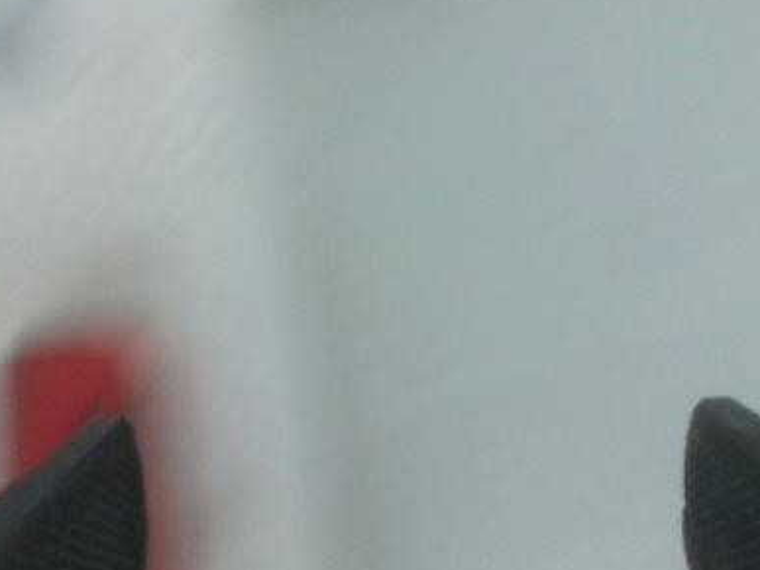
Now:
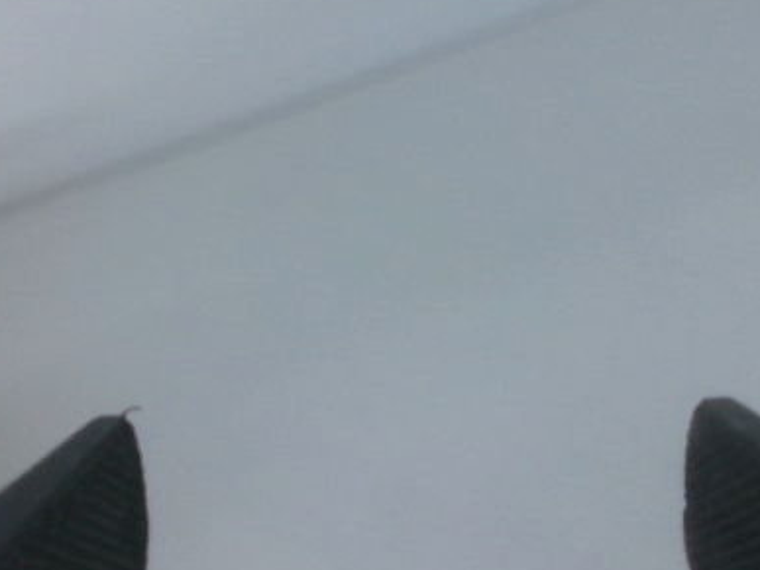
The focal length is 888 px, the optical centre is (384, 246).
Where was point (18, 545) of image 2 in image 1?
on the gripper
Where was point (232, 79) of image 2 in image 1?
out of view
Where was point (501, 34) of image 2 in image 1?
out of view
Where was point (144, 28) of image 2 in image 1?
out of view
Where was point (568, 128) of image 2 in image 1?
out of view
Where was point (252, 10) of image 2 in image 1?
out of view
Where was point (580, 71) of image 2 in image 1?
out of view
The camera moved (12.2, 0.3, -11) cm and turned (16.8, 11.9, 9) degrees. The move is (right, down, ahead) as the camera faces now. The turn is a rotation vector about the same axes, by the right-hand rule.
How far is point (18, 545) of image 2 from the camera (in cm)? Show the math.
Match in image 1: it moves with the camera, so can't triangulate
Estimated depth ≈ 8.5 cm
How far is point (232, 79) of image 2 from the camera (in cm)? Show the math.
Match in image 1: out of view, so can't triangulate
Estimated depth ≈ 54.5 cm
